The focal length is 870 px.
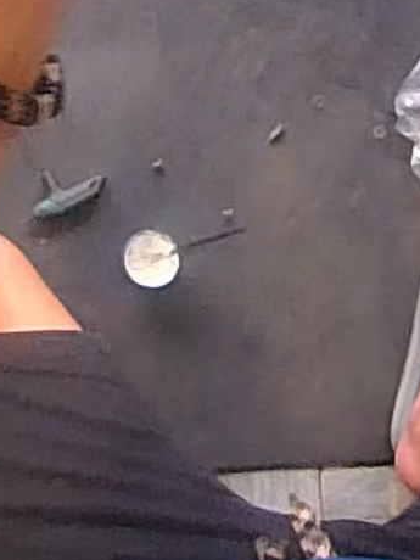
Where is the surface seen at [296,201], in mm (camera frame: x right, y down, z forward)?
(88, -80, 888)

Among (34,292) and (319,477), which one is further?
(319,477)

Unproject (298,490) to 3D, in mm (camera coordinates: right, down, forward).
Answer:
(91, 216, 903)

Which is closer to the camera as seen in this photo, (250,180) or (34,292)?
(34,292)

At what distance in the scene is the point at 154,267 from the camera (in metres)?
0.84

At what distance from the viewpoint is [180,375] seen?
2.872 feet

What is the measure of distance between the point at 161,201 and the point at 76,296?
128mm

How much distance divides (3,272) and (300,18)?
18.13 inches

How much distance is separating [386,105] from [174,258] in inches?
10.91

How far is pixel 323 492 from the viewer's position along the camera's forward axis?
2.943 ft

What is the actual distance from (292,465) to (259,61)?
0.41 m

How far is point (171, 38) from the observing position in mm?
865

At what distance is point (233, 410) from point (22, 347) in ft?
1.04

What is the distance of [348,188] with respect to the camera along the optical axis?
2.931ft

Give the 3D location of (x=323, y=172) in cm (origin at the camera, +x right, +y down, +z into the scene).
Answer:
(11.5, -11.0, 88.9)

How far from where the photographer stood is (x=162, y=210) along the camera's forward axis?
34.31 inches

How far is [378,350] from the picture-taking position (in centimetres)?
89.2

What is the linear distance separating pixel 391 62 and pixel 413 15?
5.7cm

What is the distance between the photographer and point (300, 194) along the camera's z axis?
0.89 meters

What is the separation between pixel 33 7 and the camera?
0.580 ft

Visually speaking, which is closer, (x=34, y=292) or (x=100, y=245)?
(x=34, y=292)
